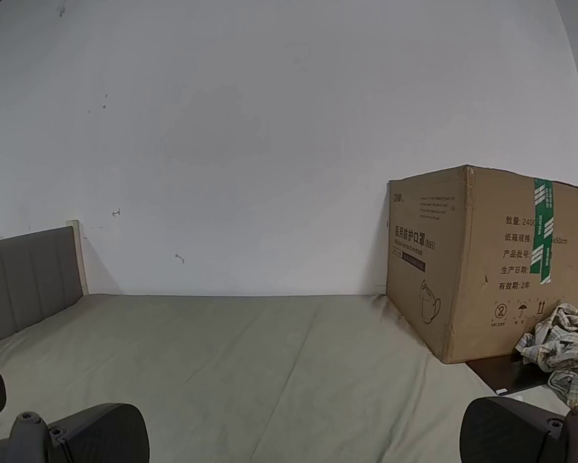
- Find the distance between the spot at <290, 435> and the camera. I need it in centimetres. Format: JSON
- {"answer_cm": 40.5}
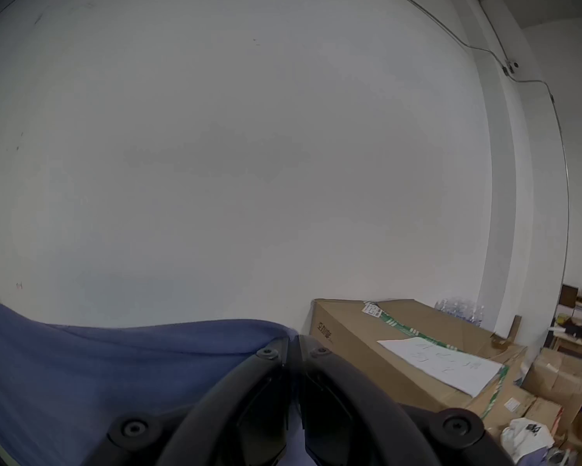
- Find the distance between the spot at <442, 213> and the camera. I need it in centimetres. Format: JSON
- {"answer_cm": 102.3}
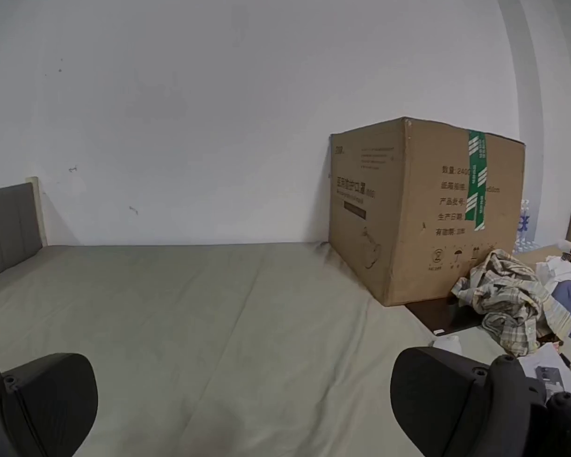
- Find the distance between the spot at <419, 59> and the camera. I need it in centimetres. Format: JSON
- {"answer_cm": 108.8}
